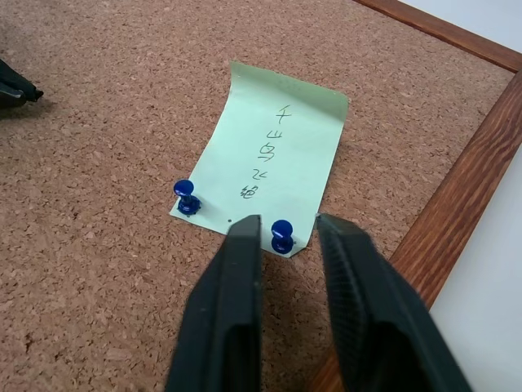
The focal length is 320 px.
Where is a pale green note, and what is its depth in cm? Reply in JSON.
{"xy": [263, 165], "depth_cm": 14.0}
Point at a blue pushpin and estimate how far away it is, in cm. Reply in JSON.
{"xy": [189, 204], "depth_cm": 12.5}
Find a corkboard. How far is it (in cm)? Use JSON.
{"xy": [100, 269], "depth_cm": 11.3}
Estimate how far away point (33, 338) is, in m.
0.100
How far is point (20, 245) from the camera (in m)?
0.116
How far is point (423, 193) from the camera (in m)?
0.140
